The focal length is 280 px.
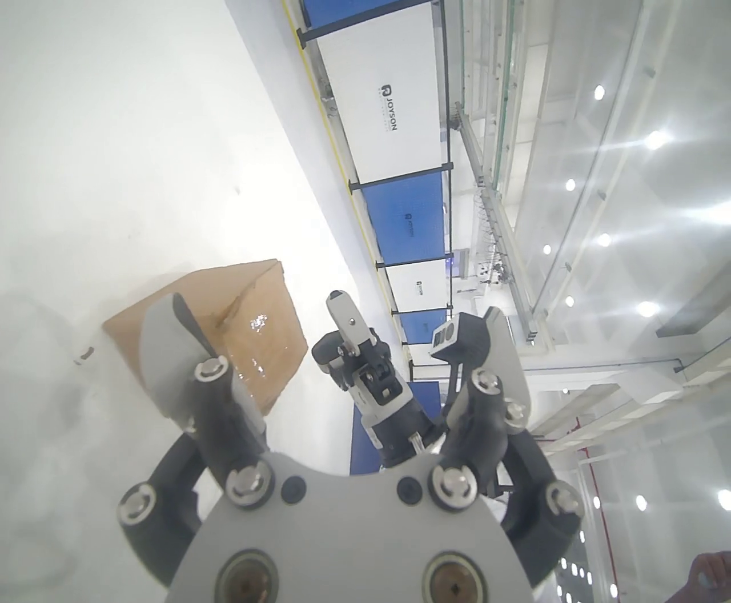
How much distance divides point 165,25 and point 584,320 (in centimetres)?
732.9

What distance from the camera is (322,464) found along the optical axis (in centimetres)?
42.3

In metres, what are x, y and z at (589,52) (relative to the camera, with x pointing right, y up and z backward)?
(3.214, 3.410, -3.313)

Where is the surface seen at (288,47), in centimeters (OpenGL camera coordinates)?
(-51.0, 194.4, -199.5)

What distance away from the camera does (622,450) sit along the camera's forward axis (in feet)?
17.20

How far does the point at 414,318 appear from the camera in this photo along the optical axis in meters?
5.30

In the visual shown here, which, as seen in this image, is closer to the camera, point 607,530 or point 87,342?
point 87,342

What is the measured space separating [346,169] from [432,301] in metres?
2.70

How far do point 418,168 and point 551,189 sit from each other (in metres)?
3.60

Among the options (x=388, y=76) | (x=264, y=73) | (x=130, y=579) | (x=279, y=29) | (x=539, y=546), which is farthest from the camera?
(x=388, y=76)

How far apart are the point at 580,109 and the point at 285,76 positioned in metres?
4.55

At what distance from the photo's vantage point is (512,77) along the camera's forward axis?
416.9cm

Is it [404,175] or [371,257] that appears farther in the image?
[371,257]

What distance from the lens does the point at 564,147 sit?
4.37m

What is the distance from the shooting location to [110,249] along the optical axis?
0.535 feet

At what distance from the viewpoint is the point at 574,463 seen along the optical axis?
20.534 feet

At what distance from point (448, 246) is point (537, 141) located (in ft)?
10.05

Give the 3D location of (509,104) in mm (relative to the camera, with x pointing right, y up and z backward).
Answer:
(2626, 3344, -4444)

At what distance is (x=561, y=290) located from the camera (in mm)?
5471

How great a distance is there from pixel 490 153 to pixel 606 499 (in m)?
7.53

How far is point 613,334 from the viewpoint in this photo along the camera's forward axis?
5.04 metres

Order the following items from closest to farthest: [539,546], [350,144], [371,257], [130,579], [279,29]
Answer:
[539,546]
[130,579]
[279,29]
[350,144]
[371,257]

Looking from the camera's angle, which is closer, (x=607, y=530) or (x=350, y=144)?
(x=350, y=144)
